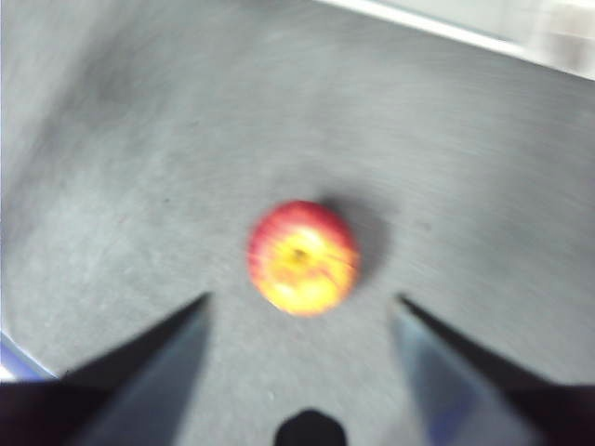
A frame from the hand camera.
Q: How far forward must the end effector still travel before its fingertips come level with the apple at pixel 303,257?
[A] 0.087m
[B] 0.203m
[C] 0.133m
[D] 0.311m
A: C
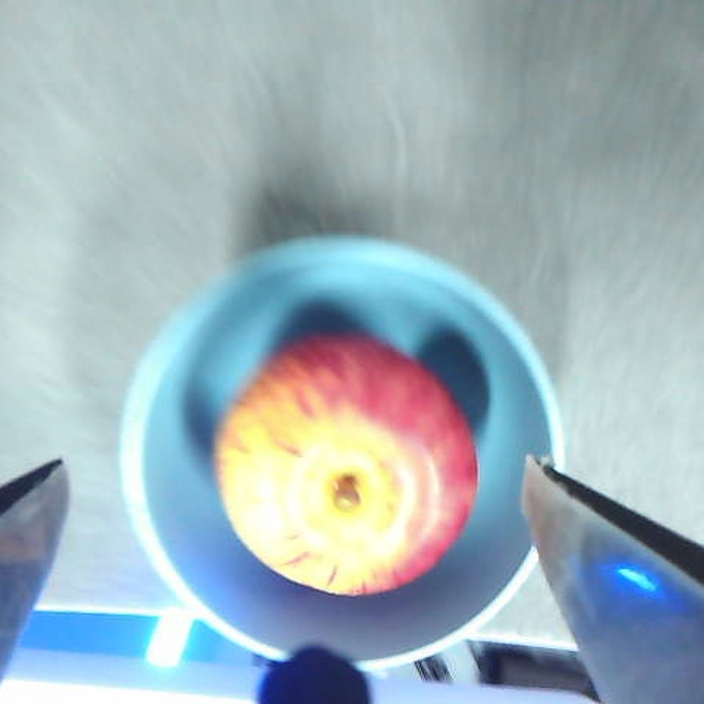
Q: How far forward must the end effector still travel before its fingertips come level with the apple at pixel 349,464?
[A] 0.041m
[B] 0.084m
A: A
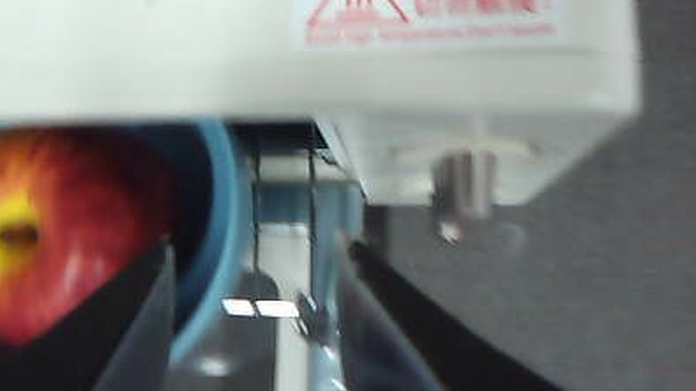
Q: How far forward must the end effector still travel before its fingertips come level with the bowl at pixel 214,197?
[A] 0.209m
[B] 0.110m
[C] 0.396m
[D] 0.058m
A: B
